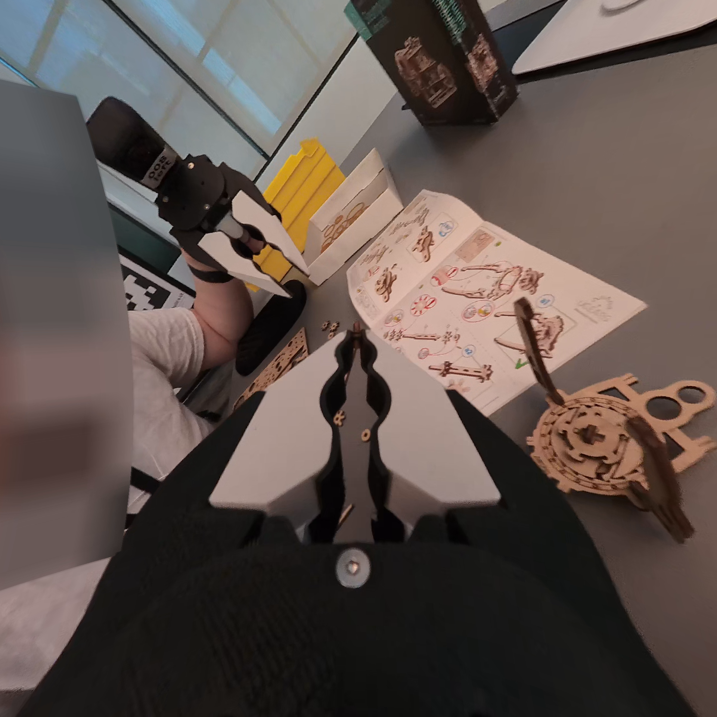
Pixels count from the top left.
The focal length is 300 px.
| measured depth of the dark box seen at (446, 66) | 309 mm |
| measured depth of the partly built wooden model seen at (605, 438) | 120 mm |
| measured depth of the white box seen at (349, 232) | 406 mm |
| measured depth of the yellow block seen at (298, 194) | 545 mm |
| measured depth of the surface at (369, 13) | 342 mm |
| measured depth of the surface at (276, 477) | 69 mm |
